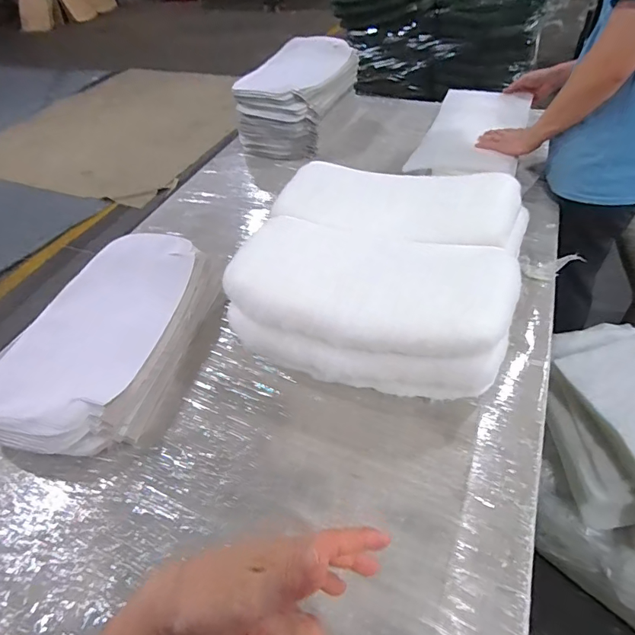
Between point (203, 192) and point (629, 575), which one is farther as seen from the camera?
point (203, 192)

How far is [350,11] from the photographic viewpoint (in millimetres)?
2065

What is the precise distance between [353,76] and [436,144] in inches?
16.79

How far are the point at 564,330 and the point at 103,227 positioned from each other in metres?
2.370

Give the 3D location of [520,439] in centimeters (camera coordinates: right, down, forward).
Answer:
(31.3, 18.9, 66.8)

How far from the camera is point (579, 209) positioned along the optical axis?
1.030m

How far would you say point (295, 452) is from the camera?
67.3 cm

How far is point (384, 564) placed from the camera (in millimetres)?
571

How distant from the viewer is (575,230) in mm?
1066

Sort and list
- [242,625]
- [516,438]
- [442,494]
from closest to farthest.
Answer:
[242,625] → [442,494] → [516,438]

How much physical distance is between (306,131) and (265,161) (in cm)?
17.4

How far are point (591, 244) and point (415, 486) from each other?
82.9cm

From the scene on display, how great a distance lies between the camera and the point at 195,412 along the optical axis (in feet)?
2.334

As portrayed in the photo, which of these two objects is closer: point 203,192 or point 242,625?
point 242,625

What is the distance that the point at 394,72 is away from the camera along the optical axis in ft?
7.542

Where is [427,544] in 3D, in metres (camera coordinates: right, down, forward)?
(0.146, 0.302, 0.575)

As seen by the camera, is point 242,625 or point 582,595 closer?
point 242,625

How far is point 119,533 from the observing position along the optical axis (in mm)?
614

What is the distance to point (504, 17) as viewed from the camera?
1885mm

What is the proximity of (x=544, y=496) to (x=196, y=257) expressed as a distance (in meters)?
1.009

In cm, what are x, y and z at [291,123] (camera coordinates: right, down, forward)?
(-7.2, -54.7, 122.3)

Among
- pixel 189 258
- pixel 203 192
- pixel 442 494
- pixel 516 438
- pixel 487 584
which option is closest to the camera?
pixel 487 584

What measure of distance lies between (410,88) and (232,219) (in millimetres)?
1649
